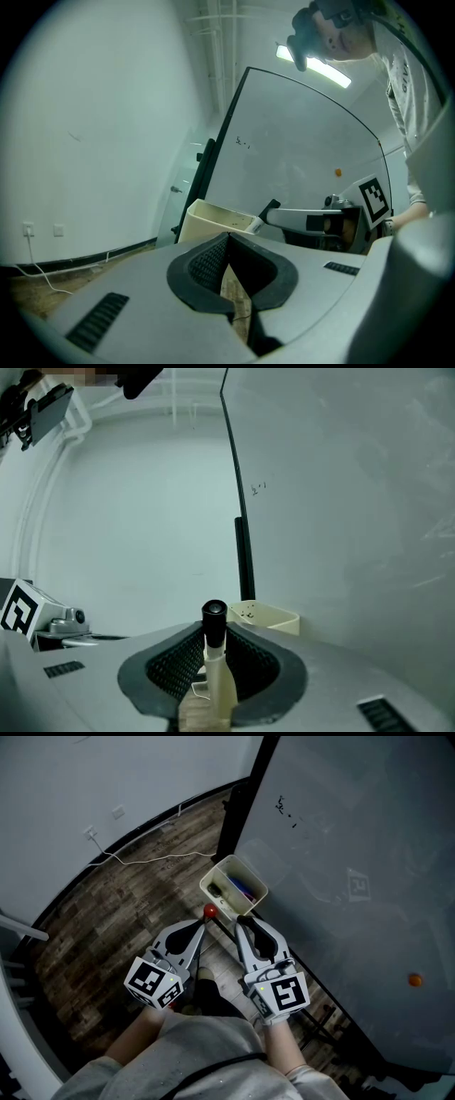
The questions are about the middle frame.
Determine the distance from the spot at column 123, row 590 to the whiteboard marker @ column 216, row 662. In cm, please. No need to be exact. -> ~150 centimeters
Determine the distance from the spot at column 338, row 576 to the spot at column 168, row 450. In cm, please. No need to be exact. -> ~219 centimeters
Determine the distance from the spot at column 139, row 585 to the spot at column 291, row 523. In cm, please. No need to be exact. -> ~146 centimeters
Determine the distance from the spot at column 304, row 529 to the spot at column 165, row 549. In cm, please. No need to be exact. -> ~139 centimeters
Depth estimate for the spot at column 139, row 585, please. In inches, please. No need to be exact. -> ~48 inches
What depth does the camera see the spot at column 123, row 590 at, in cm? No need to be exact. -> ~115 centimeters
